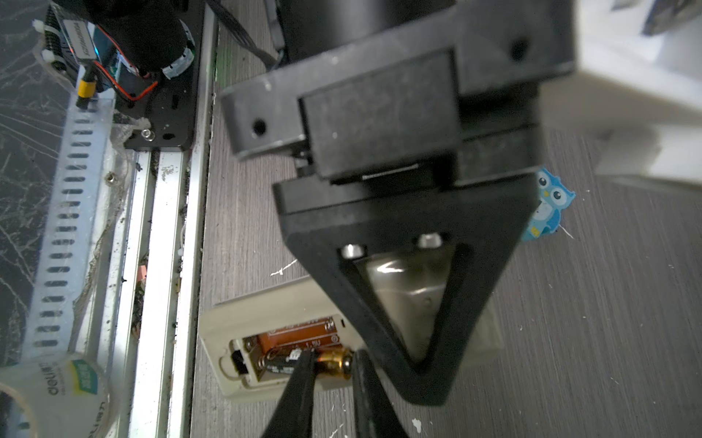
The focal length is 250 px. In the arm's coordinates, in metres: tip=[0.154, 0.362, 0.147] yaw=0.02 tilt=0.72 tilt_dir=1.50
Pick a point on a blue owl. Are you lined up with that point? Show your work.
Blue owl: pixel (557, 196)
Where the gripper would land, going straight down: (331, 357)
Gap right in the image ≈ 0.240 m
Gap up in the image ≈ 0.109 m
Image right, in the arm's axes = (cos(yaw), sin(yaw)) = (cos(0.02), sin(0.02)) = (1.000, 0.020)
Image up, in the arm's axes = (-sin(yaw), cos(yaw)) = (-0.020, 1.000)
Move = gap right · image right + gap up · image up = 0.240 · (1.000, 0.020) + 0.109 · (-0.020, 1.000) = (0.238, 0.114) m
New position = tip + move = (0.154, 0.362) + (0.238, 0.114) = (0.392, 0.476) m
Distance to move = √(0.238² + 0.114²) = 0.264 m
Lined up (within 0.02 m)? 0.264 ≥ 0.02, so no
